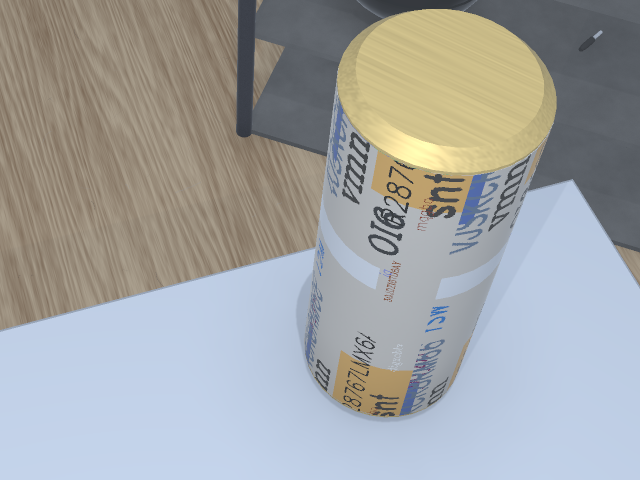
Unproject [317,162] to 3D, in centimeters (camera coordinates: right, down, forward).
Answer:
(-0.3, -9.4, 128.7)

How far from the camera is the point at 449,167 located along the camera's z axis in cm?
23.9

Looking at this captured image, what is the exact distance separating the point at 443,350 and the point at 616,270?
0.106 m

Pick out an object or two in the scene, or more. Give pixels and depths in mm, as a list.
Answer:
- can (419, 201): 249 mm

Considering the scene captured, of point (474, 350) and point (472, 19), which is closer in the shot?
point (472, 19)

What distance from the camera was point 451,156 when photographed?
0.782 feet

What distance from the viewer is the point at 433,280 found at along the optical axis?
276mm

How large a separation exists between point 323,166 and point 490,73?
103.4cm

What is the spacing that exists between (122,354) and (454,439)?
11.3 cm

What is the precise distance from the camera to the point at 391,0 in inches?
47.58

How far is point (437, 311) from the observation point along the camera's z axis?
0.949ft

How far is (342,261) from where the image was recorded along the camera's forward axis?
286 mm

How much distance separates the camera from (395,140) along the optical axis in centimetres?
24.0

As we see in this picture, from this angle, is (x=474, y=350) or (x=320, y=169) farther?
(x=320, y=169)

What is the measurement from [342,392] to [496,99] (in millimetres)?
125

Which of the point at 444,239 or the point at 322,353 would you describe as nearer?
the point at 444,239

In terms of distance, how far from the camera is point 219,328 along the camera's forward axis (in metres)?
0.361

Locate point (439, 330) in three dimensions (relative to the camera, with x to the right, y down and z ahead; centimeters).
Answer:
(3.4, 2.6, 29.9)
